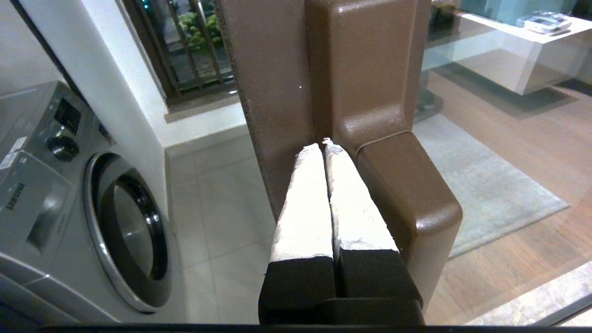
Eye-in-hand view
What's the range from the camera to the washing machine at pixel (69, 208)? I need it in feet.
2.2 feet

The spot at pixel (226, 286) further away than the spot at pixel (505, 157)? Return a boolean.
False

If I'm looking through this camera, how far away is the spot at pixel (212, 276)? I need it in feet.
4.4 feet

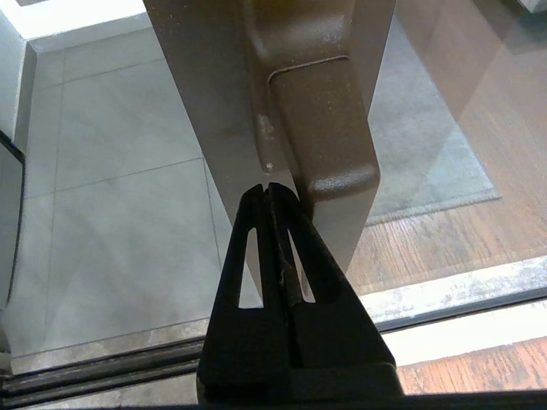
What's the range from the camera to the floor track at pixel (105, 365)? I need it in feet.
3.5 feet

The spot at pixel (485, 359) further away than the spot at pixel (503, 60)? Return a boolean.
False

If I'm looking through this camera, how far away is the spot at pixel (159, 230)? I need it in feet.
4.2 feet

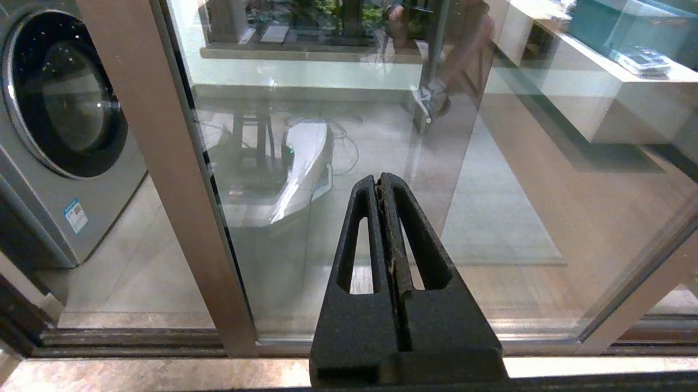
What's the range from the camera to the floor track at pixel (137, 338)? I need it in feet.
3.3 feet

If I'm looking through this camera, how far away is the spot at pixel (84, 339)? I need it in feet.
3.2 feet

